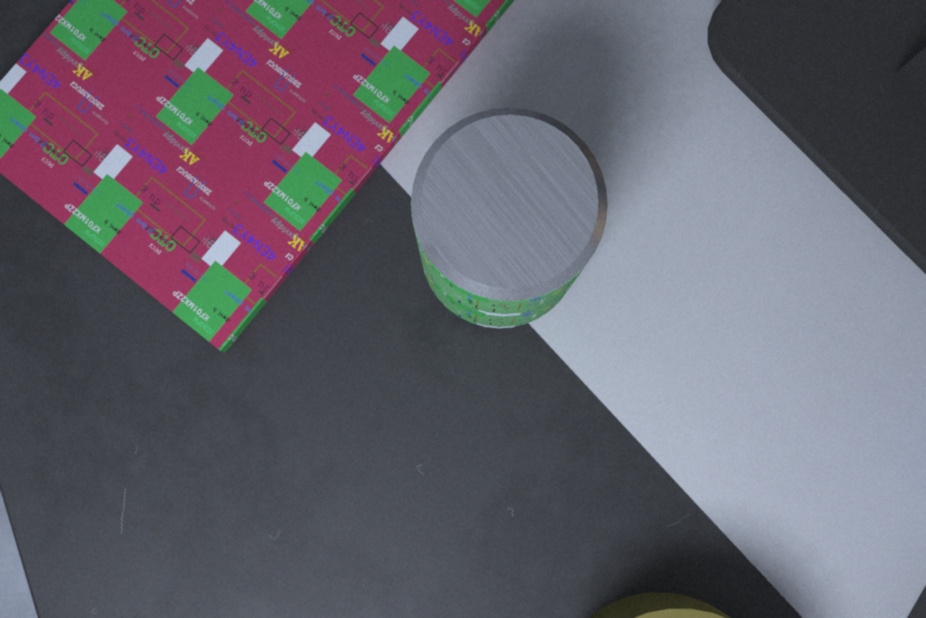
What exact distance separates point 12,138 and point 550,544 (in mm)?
314

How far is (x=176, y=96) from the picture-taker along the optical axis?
0.512 m

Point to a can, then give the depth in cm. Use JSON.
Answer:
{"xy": [506, 215], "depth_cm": 40.4}

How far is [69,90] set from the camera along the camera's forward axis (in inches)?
20.15

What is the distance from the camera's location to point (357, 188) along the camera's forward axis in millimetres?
514

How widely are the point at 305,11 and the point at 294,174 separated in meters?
0.079

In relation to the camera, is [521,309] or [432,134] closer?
[521,309]

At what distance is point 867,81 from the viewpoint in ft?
1.686

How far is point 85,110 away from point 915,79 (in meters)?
0.387

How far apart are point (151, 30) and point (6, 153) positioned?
3.50 inches

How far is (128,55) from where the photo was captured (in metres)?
0.514

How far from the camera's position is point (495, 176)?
40.6 centimetres

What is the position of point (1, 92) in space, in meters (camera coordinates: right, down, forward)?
(-0.217, -0.102, 0.512)

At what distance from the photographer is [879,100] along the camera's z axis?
0.513 m

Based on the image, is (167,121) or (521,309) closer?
(521,309)

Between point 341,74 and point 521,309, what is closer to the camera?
point 521,309

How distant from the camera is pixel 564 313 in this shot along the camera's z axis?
0.511 m

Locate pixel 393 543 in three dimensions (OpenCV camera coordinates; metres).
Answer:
(-0.032, 0.108, 0.500)
